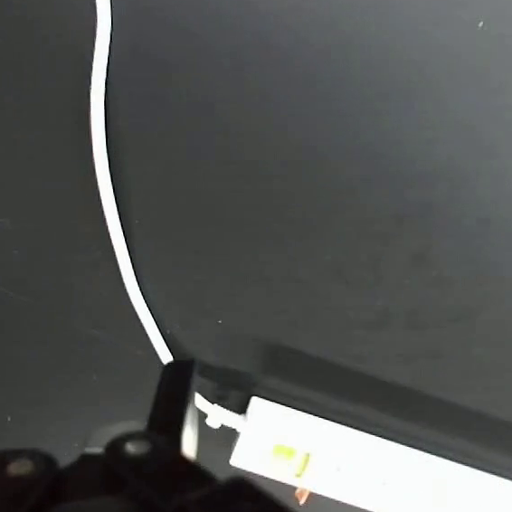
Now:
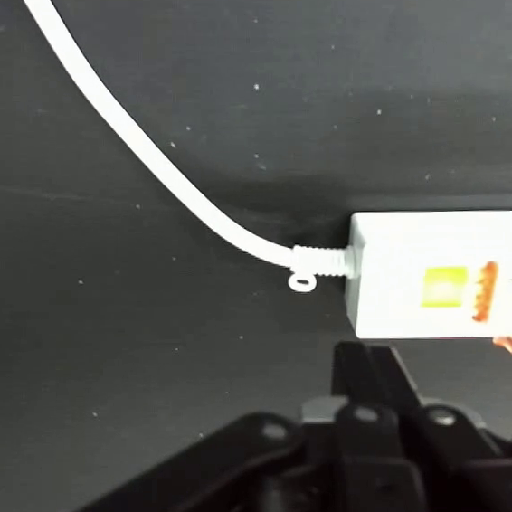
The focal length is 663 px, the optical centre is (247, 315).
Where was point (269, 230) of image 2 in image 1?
[205, 388]
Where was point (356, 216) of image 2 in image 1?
[253, 399]
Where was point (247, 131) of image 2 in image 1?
[210, 339]
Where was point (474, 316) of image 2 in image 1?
[295, 473]
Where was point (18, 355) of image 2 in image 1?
[45, 400]
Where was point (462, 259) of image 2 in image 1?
[295, 445]
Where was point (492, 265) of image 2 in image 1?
[308, 454]
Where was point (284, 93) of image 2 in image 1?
[234, 329]
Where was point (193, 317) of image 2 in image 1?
[150, 415]
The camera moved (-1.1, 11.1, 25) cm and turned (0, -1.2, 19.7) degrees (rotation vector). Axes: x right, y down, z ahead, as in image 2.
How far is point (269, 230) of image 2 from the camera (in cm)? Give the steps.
Same point in image 1: (205, 388)
Lens distortion: small
Without the rotation = (205, 388) rotated by (0, 1.2, -19.7) degrees = (246, 395)
Disparity in y = 395 − 230 = 165 px
Pixels from centre = 395 − 315 = 80 px
Depth = (focal length × move down − pixels from centre × move ahead) / disparity = (663 × 11.1 − 80 × 25) / 165 = (7359.3 − 2000) / 165 = 5359.3 / 165 = 32.5 cm
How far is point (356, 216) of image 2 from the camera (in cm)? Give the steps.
Same point in image 1: (253, 399)
Lens distortion: small
Without the rotation = (253, 399) rotated by (0, 1.2, -19.7) degrees = (295, 390)
Disparity in y = 390 − 216 = 174 px
Pixels from centre = 390 − 315 = 75 px
Depth = (focal length × move down − pixels from centre × move ahead) / disparity = (663 × 11.1 − 75 × 25) / 174 = (7359.3 − 1875) / 174 = 5484.3 / 174 = 31.5 cm
